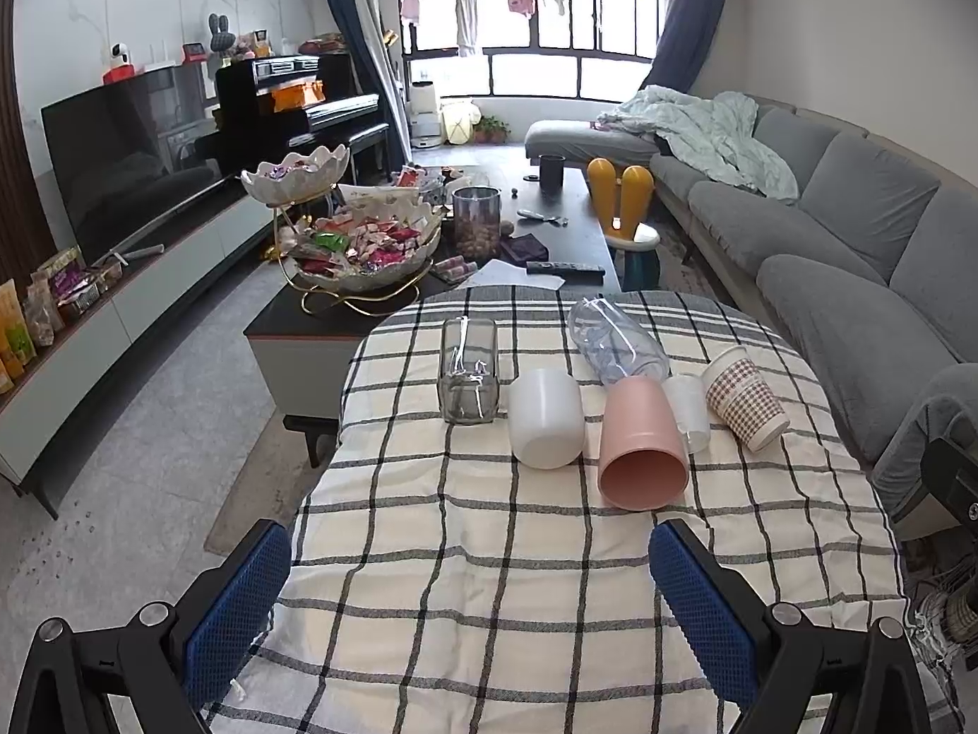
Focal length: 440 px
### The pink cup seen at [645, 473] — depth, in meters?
The z-distance from the camera to the pink cup seen at [645, 473] is 0.338 m.

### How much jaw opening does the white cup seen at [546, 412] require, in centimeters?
The physical width of the white cup seen at [546, 412] comes out to 6.3 cm.

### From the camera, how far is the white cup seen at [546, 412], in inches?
Along the camera's viewing axis, the white cup seen at [546, 412] is 13.8 in out.

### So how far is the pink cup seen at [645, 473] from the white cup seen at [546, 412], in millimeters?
The 3D distance between the pink cup seen at [645, 473] and the white cup seen at [546, 412] comes to 98 mm.

